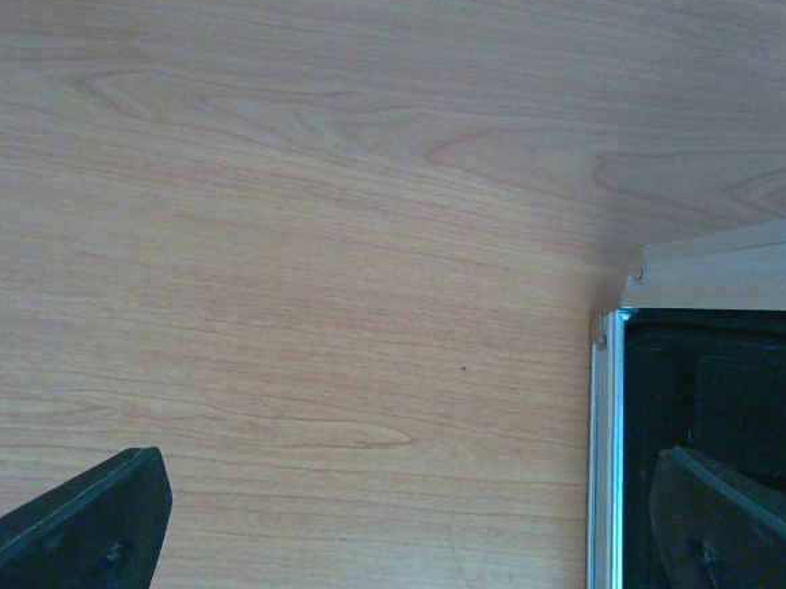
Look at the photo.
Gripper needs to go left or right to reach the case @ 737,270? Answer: right
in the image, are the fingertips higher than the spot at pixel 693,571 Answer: yes
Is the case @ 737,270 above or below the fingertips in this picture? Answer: above
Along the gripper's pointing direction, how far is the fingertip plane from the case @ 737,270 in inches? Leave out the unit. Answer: 4.3
